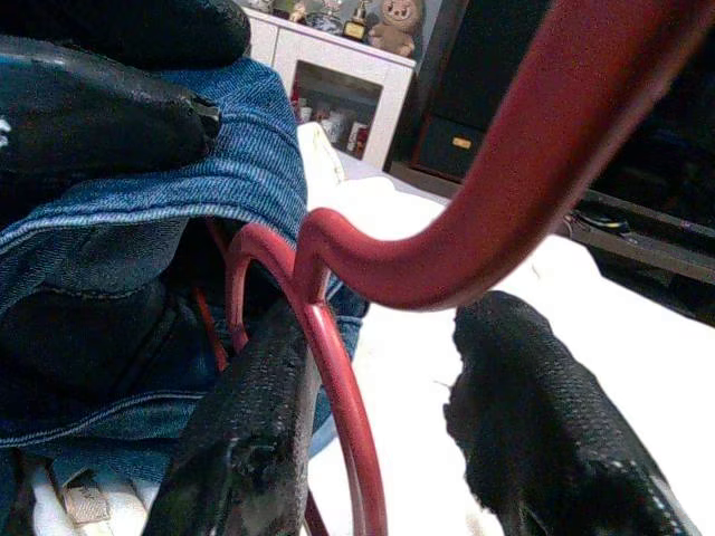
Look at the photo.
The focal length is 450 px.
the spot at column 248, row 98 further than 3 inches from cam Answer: Yes.
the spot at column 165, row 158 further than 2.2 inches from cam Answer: Yes.
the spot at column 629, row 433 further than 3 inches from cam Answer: No.
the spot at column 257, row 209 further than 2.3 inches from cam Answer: Yes.
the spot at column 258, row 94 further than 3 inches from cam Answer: Yes.
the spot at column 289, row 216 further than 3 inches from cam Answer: Yes.
